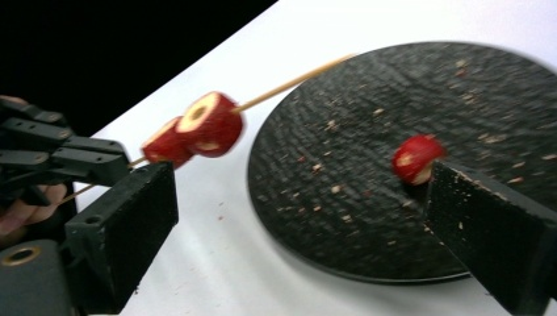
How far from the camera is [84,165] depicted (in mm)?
166

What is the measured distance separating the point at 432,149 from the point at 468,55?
4.22 inches

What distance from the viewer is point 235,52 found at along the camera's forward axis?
18.93 inches

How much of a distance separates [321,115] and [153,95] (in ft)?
1.240

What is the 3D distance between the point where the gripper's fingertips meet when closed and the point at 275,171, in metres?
0.111

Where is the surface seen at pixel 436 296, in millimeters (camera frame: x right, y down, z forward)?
(79, 68, 140)

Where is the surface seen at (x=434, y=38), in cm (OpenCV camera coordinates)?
(15.3, -11.7, 27.6)

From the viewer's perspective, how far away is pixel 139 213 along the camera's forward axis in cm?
7.2

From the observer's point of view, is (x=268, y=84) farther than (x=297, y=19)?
No

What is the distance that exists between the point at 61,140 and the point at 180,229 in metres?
0.115

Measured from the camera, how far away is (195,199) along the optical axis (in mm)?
268

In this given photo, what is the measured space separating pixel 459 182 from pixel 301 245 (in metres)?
0.104

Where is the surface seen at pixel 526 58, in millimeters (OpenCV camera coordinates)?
(161, -65, 183)

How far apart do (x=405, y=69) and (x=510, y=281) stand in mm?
206

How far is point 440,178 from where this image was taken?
0.088 metres

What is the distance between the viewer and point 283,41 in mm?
427

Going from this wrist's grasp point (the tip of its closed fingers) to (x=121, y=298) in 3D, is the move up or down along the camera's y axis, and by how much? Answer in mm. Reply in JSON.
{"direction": "down", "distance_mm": 23}

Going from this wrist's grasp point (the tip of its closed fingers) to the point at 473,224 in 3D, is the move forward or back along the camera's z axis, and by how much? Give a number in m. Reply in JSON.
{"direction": "back", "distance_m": 0.036}

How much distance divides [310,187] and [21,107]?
0.671 feet

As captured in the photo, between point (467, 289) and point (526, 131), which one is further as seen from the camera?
point (526, 131)

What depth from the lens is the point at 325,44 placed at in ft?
1.192

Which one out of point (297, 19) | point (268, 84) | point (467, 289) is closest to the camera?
point (467, 289)

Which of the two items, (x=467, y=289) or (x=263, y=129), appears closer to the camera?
(x=467, y=289)

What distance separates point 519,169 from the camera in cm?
14.9

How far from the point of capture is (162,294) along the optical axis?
0.211 meters

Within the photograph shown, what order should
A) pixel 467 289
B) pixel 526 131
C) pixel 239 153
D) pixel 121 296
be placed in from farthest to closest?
pixel 239 153 > pixel 526 131 > pixel 467 289 > pixel 121 296

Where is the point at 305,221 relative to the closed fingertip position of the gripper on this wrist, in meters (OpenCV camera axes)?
(0.009, 0.032, 0.069)
